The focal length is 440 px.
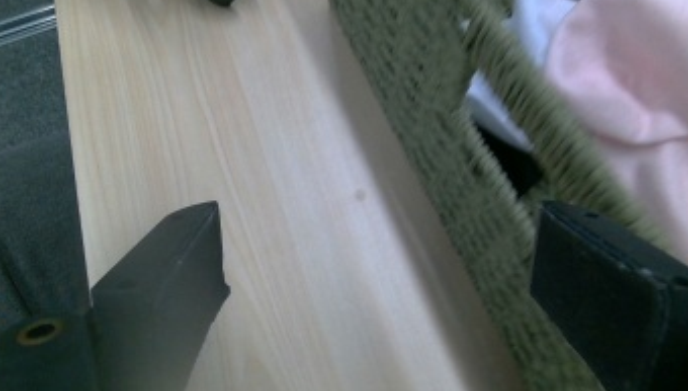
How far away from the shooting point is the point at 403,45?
0.198 meters

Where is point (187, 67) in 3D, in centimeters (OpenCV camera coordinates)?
(-10.0, -8.1, 28.0)

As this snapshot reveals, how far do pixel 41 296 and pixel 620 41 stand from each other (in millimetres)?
395

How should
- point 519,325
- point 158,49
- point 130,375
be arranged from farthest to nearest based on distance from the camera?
1. point 158,49
2. point 519,325
3. point 130,375

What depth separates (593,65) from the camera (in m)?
0.216

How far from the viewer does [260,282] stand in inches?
8.78

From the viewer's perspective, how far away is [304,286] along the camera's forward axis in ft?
0.726

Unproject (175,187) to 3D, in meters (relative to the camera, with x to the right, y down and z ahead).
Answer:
(-0.095, -0.005, 0.246)

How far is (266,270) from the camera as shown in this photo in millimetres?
225

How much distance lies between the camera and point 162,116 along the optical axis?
0.872ft

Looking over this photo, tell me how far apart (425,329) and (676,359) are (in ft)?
0.496

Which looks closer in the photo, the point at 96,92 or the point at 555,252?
the point at 555,252

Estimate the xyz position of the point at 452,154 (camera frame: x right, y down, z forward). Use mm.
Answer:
(46, -17, 190)

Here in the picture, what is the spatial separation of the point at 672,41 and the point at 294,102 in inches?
7.40

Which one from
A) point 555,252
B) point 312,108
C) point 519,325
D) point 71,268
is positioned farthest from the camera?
point 71,268

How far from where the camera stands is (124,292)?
0.064 metres

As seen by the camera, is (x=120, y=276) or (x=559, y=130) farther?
(x=559, y=130)

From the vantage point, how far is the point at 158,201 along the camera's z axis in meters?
0.243

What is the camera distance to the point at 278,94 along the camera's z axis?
26.9cm

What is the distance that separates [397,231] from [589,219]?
14.8cm

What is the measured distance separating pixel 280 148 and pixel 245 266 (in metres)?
0.070

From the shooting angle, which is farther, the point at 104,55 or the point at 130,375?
the point at 104,55
